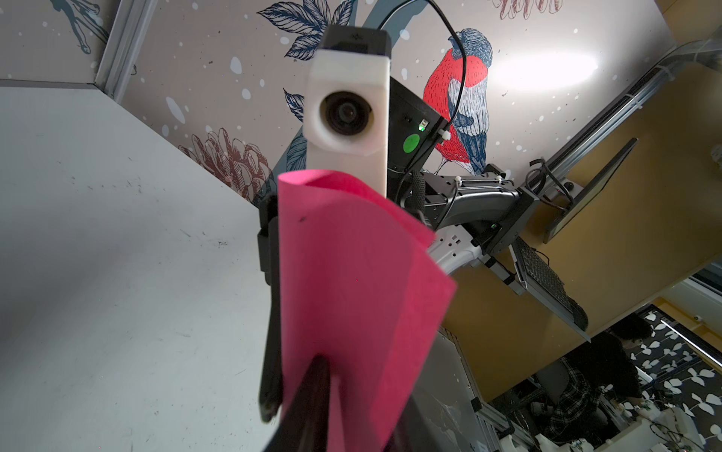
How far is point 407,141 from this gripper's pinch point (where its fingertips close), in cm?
16.9

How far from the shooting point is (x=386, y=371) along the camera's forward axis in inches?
2.76

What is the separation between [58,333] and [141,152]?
0.397 metres

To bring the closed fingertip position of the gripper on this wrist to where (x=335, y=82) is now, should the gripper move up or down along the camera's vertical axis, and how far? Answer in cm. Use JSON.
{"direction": "up", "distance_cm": 10.1}

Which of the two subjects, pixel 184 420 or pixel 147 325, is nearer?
pixel 184 420

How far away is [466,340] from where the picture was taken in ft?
3.322

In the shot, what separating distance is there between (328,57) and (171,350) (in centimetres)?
39.8

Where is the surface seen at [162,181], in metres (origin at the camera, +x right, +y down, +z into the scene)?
(-0.406, -0.077, 0.529)

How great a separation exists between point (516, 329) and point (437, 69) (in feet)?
3.032

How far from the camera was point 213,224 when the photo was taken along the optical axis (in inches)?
21.22

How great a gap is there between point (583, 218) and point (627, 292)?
35.1 cm

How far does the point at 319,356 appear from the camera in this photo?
0.087 meters

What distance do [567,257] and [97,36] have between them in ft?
4.697

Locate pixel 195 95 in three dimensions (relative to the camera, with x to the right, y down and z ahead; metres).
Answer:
(-0.421, -0.307, 0.661)

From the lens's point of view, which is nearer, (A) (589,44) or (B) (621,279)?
(A) (589,44)

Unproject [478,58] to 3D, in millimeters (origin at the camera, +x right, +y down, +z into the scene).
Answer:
(296, -367, 612)

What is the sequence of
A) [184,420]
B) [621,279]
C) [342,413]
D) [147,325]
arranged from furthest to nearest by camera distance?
[621,279] > [147,325] > [184,420] > [342,413]

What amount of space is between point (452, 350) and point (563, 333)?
1.600ft

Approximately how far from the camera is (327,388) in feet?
0.257

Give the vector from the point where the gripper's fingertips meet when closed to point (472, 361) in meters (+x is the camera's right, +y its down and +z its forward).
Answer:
(0.483, 0.500, 0.963)

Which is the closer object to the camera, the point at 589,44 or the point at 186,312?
the point at 186,312

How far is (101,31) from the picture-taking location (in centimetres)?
59.2

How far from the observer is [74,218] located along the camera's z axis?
36.5cm

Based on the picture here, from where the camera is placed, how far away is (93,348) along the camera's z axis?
0.934 ft

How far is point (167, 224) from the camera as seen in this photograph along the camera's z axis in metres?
0.466

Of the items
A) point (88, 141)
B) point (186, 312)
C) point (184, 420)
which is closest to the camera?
point (184, 420)

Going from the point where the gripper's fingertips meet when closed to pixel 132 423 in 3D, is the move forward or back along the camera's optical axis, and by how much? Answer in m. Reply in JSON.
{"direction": "forward", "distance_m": 0.170}
